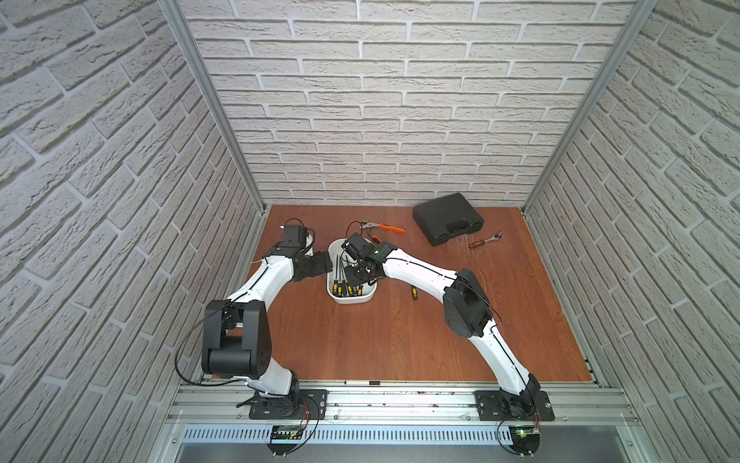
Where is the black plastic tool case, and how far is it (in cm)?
(441, 220), 113.2 cm
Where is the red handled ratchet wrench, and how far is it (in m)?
(498, 235), 1.113 m
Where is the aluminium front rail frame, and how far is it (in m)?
(425, 425), 0.742 m
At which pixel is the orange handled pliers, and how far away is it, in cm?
(369, 224), 116.1 cm
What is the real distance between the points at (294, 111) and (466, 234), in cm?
78.5
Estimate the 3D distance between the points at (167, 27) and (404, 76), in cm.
63.8
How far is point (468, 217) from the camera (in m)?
1.132
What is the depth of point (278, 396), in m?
0.620
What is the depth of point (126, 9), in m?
0.595
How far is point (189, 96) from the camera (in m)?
0.805
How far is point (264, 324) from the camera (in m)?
0.470
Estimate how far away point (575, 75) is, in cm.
84.9
